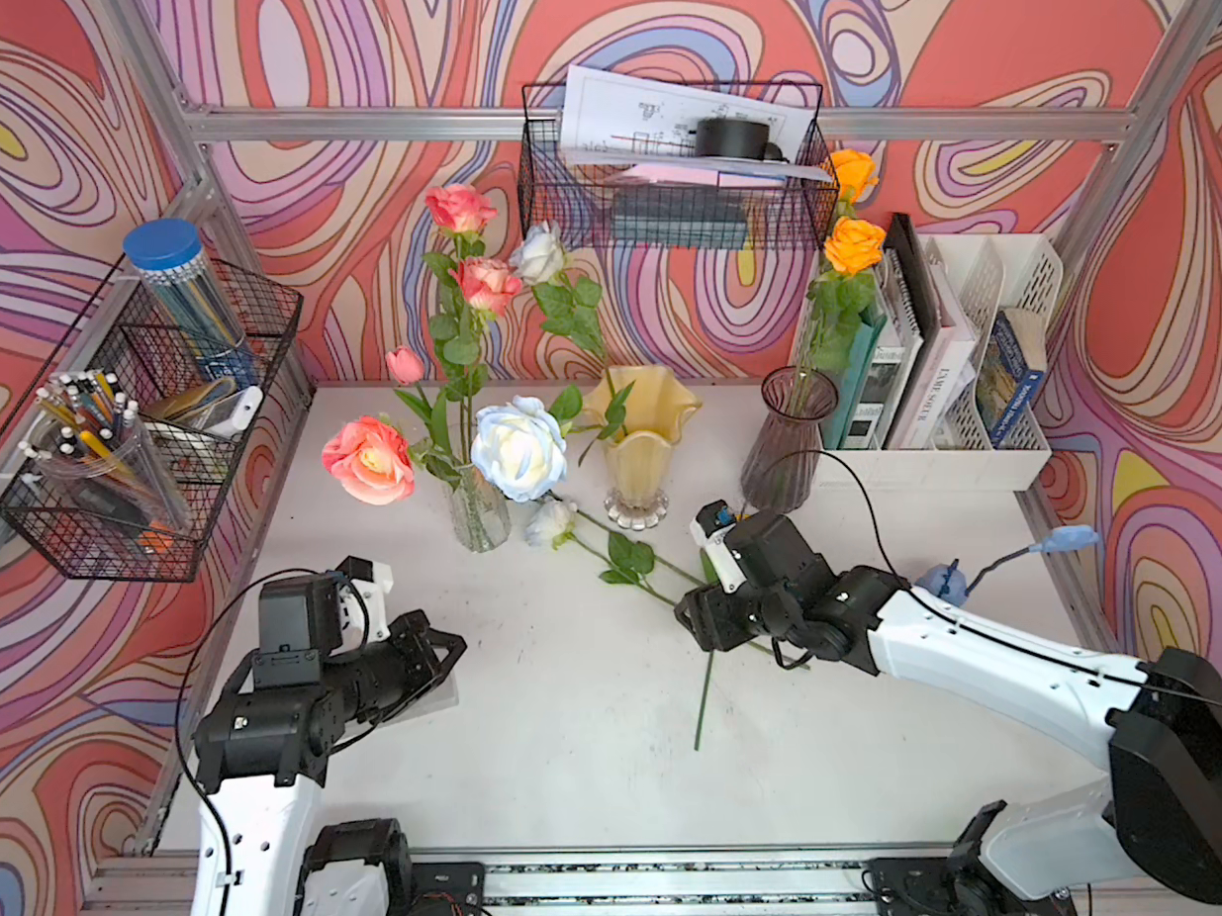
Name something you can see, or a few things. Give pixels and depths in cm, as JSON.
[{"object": "small pink rosebud", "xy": [408, 367], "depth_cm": 82.1}, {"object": "orange rose tall stem", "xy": [854, 184], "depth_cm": 86.9}, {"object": "clear glass vase", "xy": [481, 515], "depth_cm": 97.8}, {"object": "purple ribbed glass vase", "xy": [795, 403], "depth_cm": 97.6}, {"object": "teal green folder", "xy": [851, 376], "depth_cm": 92.0}, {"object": "blue treehouse book", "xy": [1009, 380], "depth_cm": 102.4}]
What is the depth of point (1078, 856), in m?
0.543
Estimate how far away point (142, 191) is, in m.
0.856
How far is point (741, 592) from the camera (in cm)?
74.7
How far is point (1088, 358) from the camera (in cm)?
103.2
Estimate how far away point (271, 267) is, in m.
1.080
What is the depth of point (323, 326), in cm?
117.5
